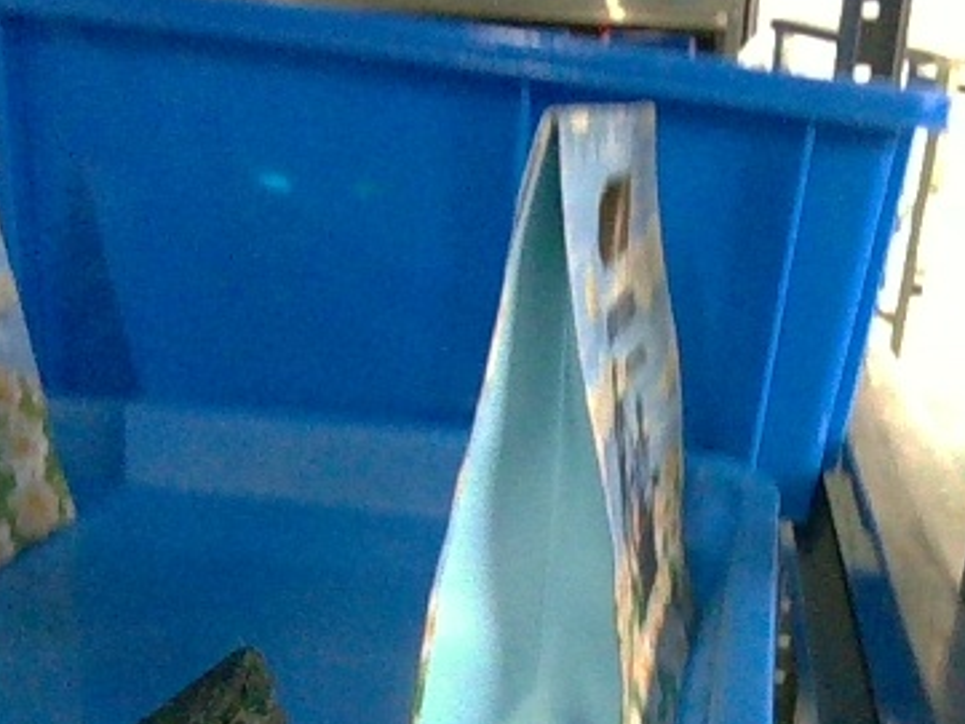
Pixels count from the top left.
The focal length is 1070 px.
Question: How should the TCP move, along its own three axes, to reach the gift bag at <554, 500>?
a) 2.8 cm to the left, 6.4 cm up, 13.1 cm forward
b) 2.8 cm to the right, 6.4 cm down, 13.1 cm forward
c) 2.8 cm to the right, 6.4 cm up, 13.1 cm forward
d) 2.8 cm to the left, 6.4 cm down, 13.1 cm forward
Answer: d)

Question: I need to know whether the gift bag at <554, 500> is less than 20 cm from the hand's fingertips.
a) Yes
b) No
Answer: a)

